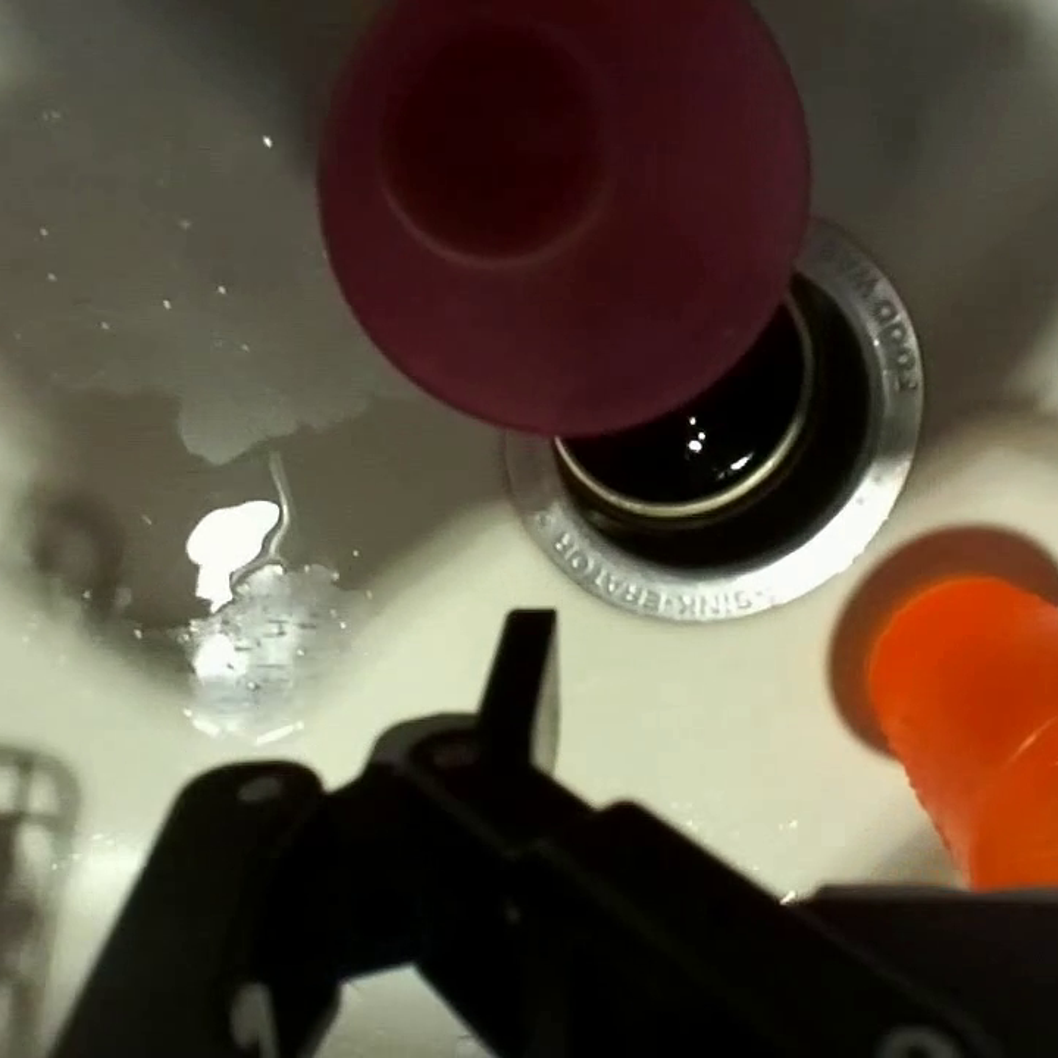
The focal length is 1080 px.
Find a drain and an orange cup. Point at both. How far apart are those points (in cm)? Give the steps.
Drain: at (701, 512), depth ≈ 28.4 cm
Orange cup: at (1002, 681), depth ≈ 24.9 cm
Difference across the image ≈ 7.8 cm
Depth difference = 28.4 - 24.9 = 3.5 cm
Distance = √(difference across the image² + depth difference²) = √(7.8² + 3.5²) = 8.5 cm
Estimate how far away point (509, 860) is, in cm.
9.5
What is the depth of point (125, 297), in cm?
23.0
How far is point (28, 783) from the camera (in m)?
0.260
